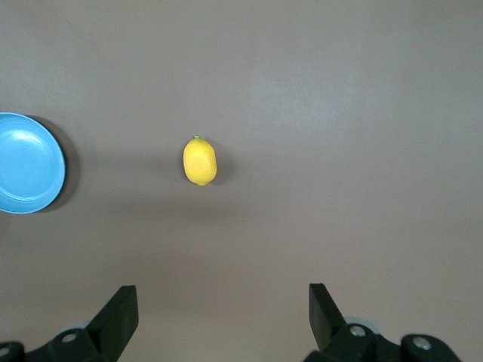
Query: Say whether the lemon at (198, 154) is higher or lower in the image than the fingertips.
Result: higher
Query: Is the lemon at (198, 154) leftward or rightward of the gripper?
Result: left
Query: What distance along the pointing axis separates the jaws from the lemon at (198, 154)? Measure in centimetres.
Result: 37.6 cm
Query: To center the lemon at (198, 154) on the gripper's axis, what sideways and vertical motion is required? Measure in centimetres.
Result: 6.6 cm to the left; 6.6 cm up
